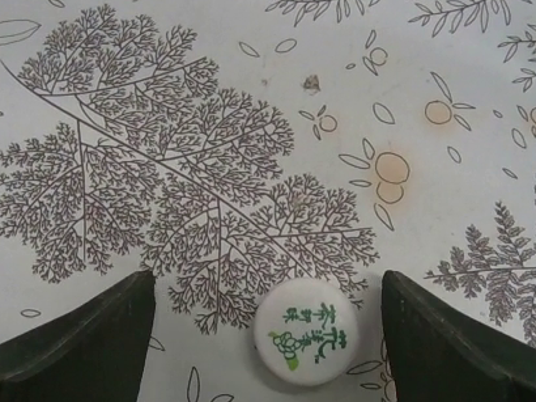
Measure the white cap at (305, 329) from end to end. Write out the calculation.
Real size ≈ 2.9 cm
Edges: (305, 278), (305, 385)
Size in the image = 385 − 278 = 107 px
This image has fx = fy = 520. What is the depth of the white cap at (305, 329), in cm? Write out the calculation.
Depth = focal length × real size / size in the image = 520 × 2.9 / 107 = 14.1 cm
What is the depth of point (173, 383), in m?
0.15
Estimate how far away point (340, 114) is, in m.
0.16
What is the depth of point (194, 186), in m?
0.16
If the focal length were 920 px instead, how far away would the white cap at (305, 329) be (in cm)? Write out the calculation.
Depth = focal length × real size / size in the image = 920 × 2.9 / 107 = 24.9 cm
